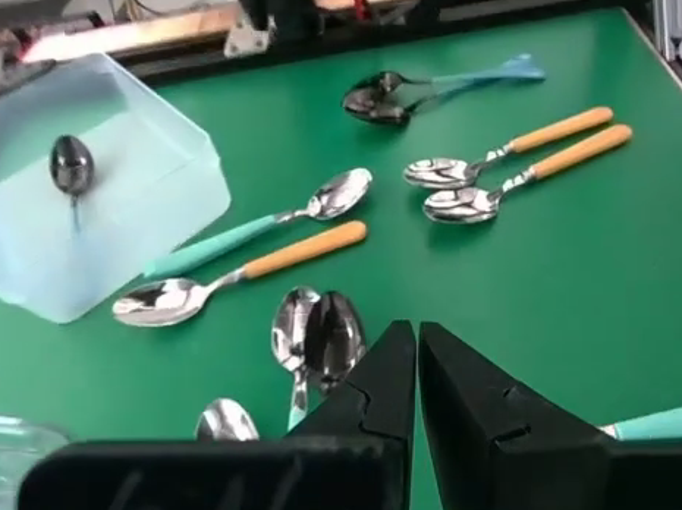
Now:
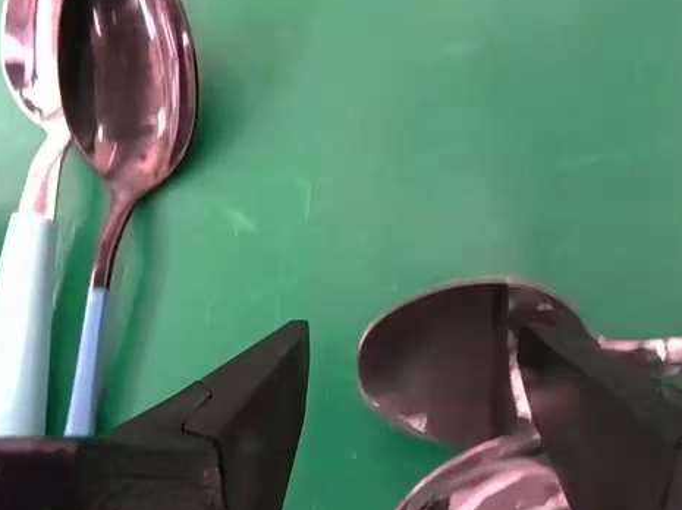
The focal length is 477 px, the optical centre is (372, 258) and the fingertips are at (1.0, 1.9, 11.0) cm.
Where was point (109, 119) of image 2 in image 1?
[330, 364]
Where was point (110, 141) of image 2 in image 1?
[331, 374]
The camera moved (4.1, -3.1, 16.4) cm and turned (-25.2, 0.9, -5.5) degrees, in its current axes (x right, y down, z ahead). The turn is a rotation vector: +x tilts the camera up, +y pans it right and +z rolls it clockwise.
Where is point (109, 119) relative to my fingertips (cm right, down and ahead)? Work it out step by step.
In image 1: (330, 364)
Lens distortion: small
Without the rotation = (330, 364) rotated by (25.2, -0.9, 5.5) degrees = (322, 146)
Disparity in x = 322 - 109 = 213 px
Pixels from centre = 322 - 372 = -50 px
Depth = (focal length · move right - pixels from centre · move ahead) / disparity = (477 · 4.1 - (-50) · 16.4) / 213 = (1955.7 - (-820)) / 213 = 2775.7 / 213 = 13.0 cm
Right of the camera = (x - centre x) · depth / focal length = (109 - 372) · 13.0 / 477 = -7.2 cm
Down from the camera = (y - centre y) · depth / focal length = (119 - 258) · 13.0 / 477 = -3.8 cm
From the fingertips = (right, down, depth) - fingertips = (-7.2, -3.8, 13.0) - (1.0, 1.9, 11.0) = (-8.2, -5.7, 2.0) cm
Between the fingers? no
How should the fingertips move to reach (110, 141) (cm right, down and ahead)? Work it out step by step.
In image 1: (331, 374)
Lens distortion: small
Without the rotation = (331, 374) rotated by (25.2, -0.9, 5.5) degrees = (323, 156)
Disparity in x = 323 - 110 = 213 px
Pixels from centre = 323 - 372 = -49 px
Depth = (focal length · move right - pixels from centre · move ahead) / disparity = (477 · 4.1 - (-49) · 16.4) / 213 = (1955.7 - (-803.6)) / 213 = 2759.3 / 213 = 13.0 cm
Right of the camera = (x - centre x) · depth / focal length = (110 - 372) · 13.0 / 477 = -7.1 cm
Down from the camera = (y - centre y) · depth / focal length = (141 - 258) · 13.0 / 477 = -3.2 cm
From the fingertips = (right, down, depth) - fingertips = (-7.1, -3.2, 13.0) - (1.0, 1.9, 11.0) = (-8.1, -5.1, 2.0) cm
Between the fingers? no
